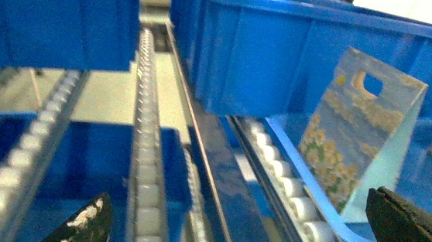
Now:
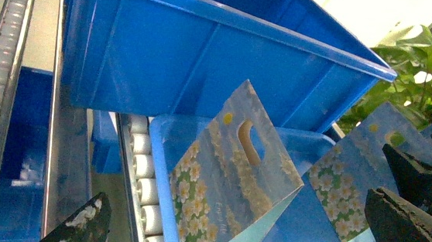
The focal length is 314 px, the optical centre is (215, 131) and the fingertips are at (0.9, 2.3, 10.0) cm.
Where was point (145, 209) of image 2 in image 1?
[282, 181]
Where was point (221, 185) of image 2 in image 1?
[349, 131]
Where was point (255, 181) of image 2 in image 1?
[381, 107]
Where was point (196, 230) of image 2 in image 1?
[334, 179]
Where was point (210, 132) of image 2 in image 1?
[326, 100]
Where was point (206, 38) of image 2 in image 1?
[305, 35]
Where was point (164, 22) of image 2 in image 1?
[271, 27]
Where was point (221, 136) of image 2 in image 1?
[338, 94]
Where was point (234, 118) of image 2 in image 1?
[346, 77]
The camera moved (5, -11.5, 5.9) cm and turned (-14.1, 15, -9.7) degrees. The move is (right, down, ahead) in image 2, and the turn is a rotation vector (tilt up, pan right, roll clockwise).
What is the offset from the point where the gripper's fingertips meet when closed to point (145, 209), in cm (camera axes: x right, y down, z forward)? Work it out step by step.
Match in image 1: (282, 181)
Lens distortion: small
Corrected for the turn = (282, 181) rotated by (14.1, -15, 9.7) degrees = (196, 106)
Shift in y = 106 - 209 = -103 px
Pixels from centre = 106 - 131 = -25 px
Depth = (focal length * move down - pixels from centre * move ahead) / shift = (314 * (-11.5) - (-25) * 5.9) / (-103) = (-3611 - (-147.5)) / (-103) = -3463.5 / (-103) = 33.6 cm
Right of the camera: about -7.6 cm
Down from the camera: about 8.5 cm
Offset = (right, down, depth) - fingertips = (-7.6, 8.5, 33.6) - (0.9, 2.3, 10.0) = (-8.5, 6.2, 23.6) cm
Between the fingers? no
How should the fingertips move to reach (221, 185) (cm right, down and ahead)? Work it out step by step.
Match in image 1: (349, 131)
Lens distortion: small
Corrected for the turn = (349, 131) rotated by (14.1, -15, 9.7) degrees = (266, 70)
Shift in y = 70 - 185 = -115 px
Pixels from centre = 70 - 131 = -61 px
Depth = (focal length * move down - pixels from centre * move ahead) / shift = (314 * (-11.5) - (-61) * 5.9) / (-115) = (-3611 - (-359.9)) / (-115) = -3251.1 / (-115) = 28.3 cm
Right of the camera = (x - centre x) * depth / focal length = (221 - 215) * 28.3 / 314 = 0.5 cm
Down from the camera = (y - centre y) * depth / focal length = (185 - 131) * 28.3 / 314 = 4.9 cm
Offset = (right, down, depth) - fingertips = (0.5, 4.9, 28.3) - (0.9, 2.3, 10.0) = (-0.4, 2.6, 18.3) cm
Between the fingers? no
